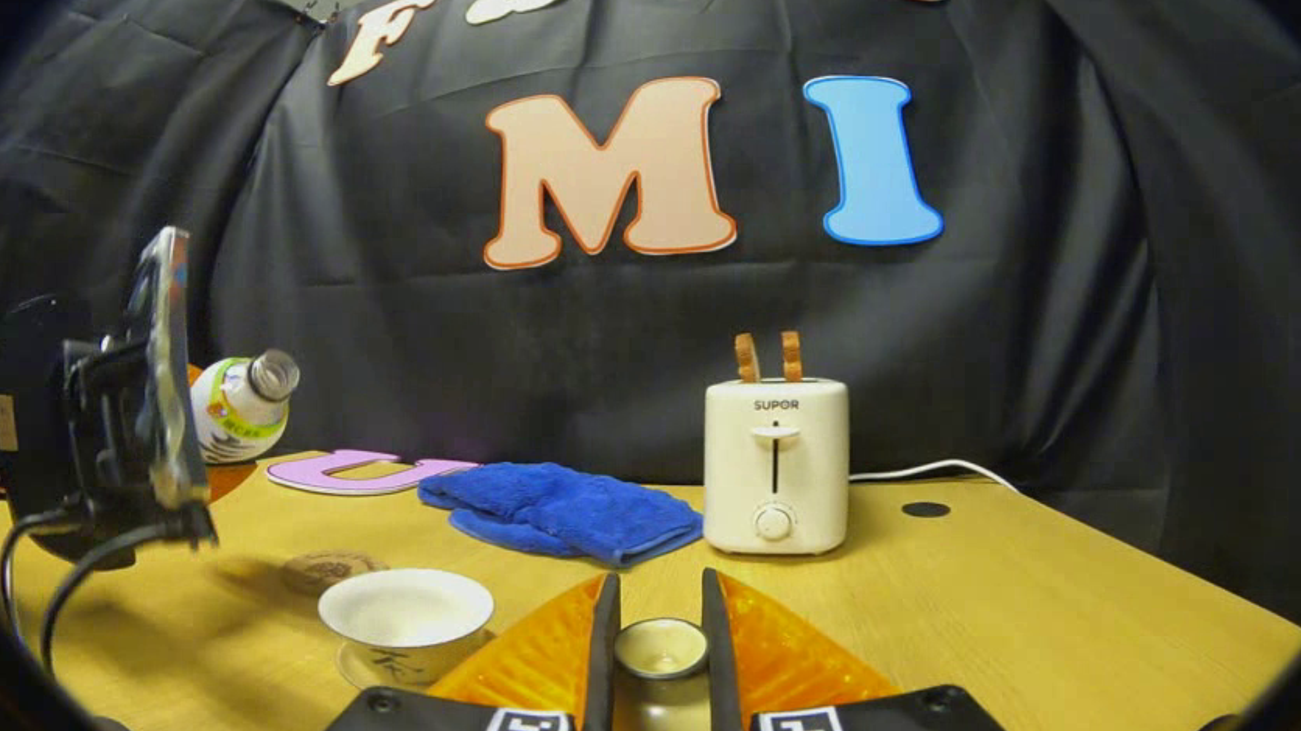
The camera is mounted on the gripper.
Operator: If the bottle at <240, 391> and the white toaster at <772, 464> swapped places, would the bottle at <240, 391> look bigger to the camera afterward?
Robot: No
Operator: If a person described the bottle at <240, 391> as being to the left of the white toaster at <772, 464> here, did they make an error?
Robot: No
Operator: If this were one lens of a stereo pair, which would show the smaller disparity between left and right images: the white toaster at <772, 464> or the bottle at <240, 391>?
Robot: The white toaster
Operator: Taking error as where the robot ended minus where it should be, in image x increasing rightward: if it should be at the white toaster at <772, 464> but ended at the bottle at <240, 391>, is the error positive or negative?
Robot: Negative
